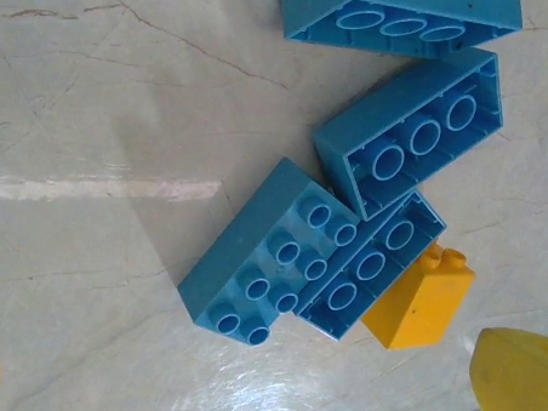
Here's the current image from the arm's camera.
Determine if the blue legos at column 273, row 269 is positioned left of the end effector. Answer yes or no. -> No
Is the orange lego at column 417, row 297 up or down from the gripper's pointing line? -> Down
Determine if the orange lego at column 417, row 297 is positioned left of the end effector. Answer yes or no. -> No
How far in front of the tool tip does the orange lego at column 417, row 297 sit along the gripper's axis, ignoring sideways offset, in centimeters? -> 7.9 centimeters
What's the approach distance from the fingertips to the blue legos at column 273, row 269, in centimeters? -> 6.6 centimeters
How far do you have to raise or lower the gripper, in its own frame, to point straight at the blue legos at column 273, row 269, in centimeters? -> Down by 3.0 centimeters
